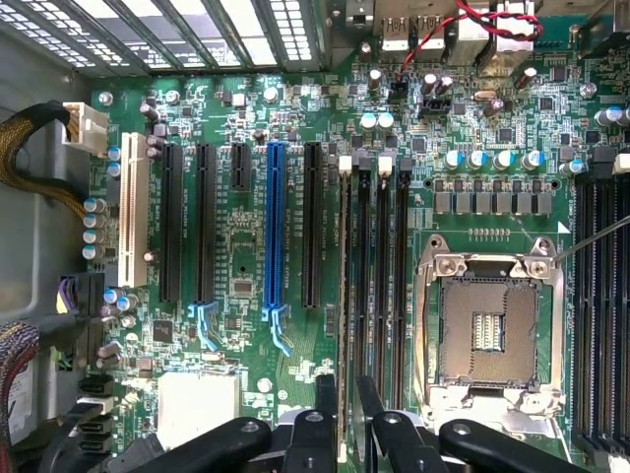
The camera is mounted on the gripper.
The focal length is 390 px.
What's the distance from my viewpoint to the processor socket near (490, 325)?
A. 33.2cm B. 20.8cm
B
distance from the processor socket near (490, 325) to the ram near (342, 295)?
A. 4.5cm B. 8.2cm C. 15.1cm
B
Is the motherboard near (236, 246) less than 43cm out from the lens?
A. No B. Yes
B
